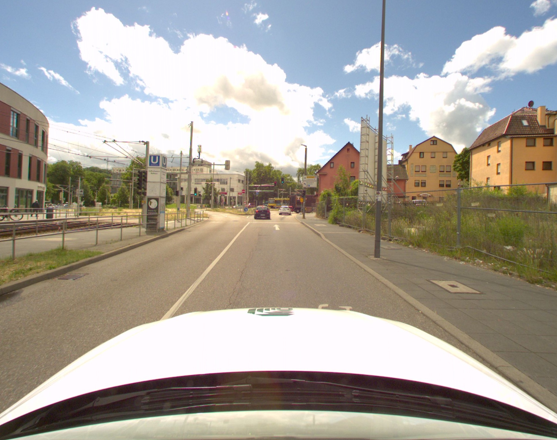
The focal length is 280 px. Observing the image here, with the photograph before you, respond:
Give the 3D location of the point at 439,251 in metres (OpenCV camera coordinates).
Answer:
(4.92, 0.94, 8.81)

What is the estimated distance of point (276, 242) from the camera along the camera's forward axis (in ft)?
36.6

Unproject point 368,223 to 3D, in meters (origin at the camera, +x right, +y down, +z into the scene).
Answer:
(4.78, 0.17, 15.17)

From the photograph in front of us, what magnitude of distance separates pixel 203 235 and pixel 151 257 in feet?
18.0

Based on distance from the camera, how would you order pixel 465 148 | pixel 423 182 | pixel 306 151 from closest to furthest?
pixel 306 151 < pixel 465 148 < pixel 423 182

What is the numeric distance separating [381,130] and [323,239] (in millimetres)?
5617

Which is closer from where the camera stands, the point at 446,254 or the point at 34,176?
the point at 446,254

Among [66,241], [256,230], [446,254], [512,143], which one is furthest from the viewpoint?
[512,143]

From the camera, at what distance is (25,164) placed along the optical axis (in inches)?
1136

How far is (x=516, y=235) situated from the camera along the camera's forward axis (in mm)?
8391

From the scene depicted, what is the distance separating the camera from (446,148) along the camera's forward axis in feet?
194

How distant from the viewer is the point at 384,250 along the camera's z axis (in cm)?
931

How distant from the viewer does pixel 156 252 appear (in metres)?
8.75

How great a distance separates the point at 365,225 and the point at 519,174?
35629mm

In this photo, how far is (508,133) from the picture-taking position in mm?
38695

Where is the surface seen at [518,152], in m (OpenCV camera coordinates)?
(31.81, -9.01, 37.79)

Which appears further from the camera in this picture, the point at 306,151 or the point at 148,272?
the point at 306,151

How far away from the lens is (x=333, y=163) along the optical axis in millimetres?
43325

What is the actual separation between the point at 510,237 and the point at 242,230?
11663 mm

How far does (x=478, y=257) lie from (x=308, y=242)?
5.40m

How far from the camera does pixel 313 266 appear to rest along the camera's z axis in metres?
6.92

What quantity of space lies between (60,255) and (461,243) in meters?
11.1

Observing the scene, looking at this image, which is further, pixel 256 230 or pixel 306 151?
pixel 306 151
